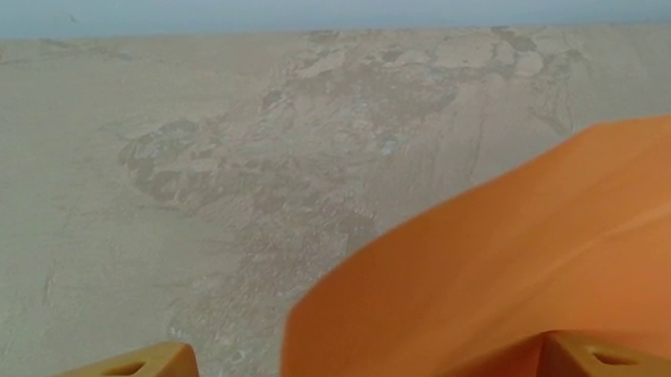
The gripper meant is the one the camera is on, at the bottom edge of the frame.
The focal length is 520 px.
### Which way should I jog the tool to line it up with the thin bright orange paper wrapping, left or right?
right

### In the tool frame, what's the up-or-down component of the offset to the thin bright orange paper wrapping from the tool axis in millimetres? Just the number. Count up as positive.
26

